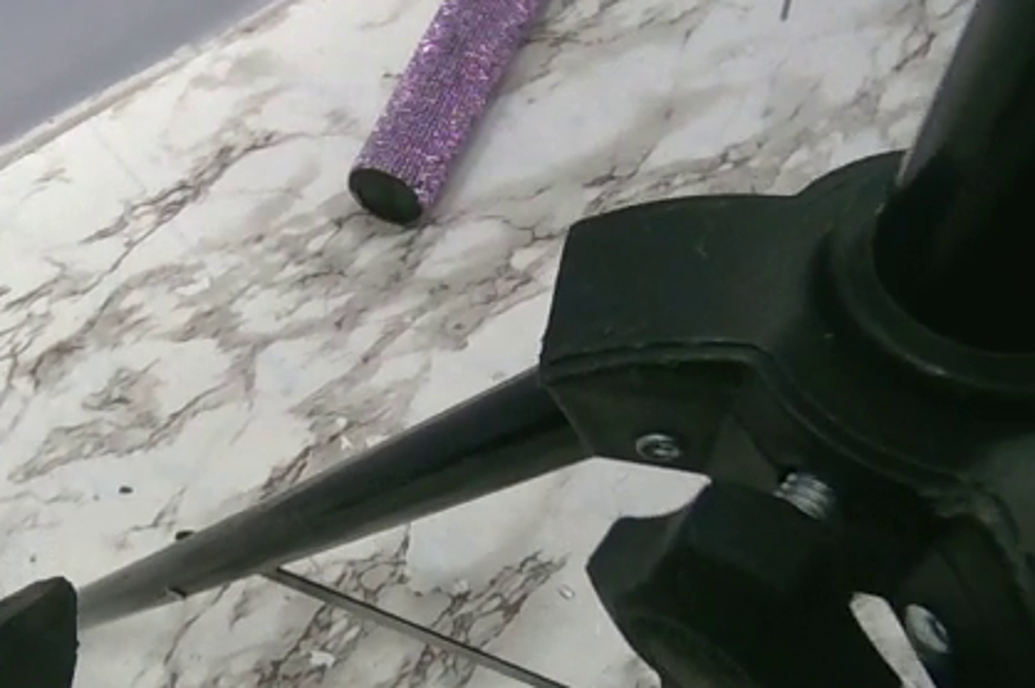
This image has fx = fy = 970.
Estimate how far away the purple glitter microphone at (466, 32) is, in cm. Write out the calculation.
True span: about 3.9 cm
Edges: (436, 15), (511, 58)
Apparent span = sqrt((511 - 436)^2 + (58 - 15)^2) = 86 px
Distance from the camera = focal length * true span / apparent span = 970 * 3.9 / 86 = 44.0 cm
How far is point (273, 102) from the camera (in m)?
0.47
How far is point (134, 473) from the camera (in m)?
0.38
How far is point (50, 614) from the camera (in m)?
0.14
